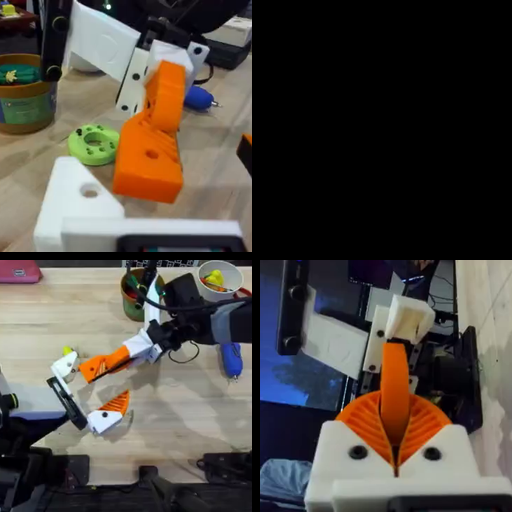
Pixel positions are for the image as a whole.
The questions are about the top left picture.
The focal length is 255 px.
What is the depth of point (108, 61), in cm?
29.0
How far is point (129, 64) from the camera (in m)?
0.28
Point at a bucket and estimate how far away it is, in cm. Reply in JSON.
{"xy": [14, 94], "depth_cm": 39.1}
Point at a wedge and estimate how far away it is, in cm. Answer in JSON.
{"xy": [150, 142], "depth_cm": 16.4}
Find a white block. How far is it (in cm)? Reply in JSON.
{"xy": [83, 203], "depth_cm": 12.6}
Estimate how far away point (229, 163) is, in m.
0.43
